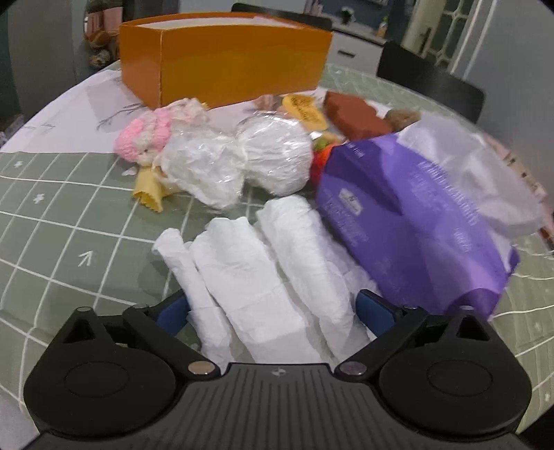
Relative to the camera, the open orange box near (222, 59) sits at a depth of 10.1 in.
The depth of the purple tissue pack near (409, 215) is 5.3 in.
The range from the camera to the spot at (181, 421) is 1.6 in.
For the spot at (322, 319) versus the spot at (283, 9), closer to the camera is the spot at (322, 319).
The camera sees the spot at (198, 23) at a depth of 13.8 in.
